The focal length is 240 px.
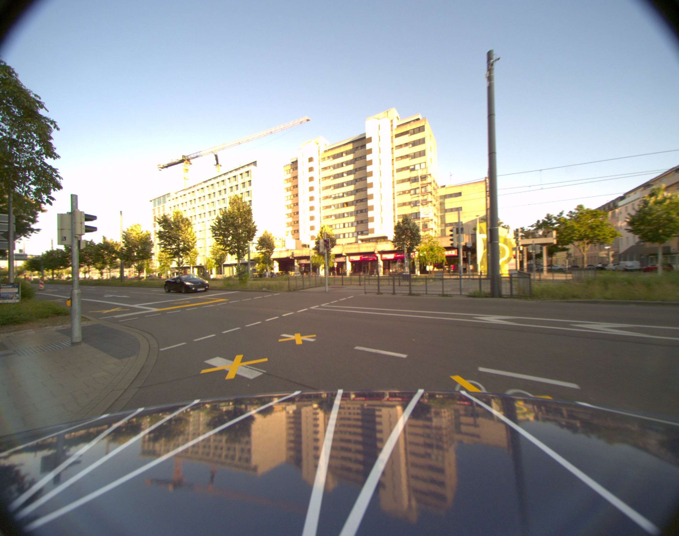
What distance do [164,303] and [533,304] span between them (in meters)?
17.1

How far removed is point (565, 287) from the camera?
35.1 feet

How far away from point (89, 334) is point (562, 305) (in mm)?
14777

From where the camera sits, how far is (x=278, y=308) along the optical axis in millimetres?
9897

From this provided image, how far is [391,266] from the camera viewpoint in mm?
52284

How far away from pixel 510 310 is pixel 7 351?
1347 centimetres

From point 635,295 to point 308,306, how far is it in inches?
444

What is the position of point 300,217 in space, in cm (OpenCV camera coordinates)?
(-1166, -1547, 6920)

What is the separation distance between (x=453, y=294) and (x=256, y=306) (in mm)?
9409

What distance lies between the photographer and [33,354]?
518cm

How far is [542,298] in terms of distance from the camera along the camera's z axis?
30.6 ft

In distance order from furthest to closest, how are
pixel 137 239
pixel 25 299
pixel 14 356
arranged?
pixel 137 239, pixel 25 299, pixel 14 356

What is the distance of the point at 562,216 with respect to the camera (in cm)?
3381

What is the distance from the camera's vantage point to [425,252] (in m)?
42.6

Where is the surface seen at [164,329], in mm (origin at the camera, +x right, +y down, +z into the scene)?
(-5371, 1803, 7278)

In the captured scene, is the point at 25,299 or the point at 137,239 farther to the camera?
the point at 137,239

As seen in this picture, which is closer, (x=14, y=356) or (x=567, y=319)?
(x=14, y=356)

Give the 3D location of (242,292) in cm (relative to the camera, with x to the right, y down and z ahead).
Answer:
(-688, 154, 1672)

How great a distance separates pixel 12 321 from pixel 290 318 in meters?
8.25

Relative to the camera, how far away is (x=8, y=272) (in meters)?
10.3

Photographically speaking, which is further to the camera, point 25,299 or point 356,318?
point 25,299

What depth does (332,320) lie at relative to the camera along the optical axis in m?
7.32

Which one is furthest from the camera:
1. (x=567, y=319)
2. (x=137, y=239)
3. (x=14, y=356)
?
(x=137, y=239)
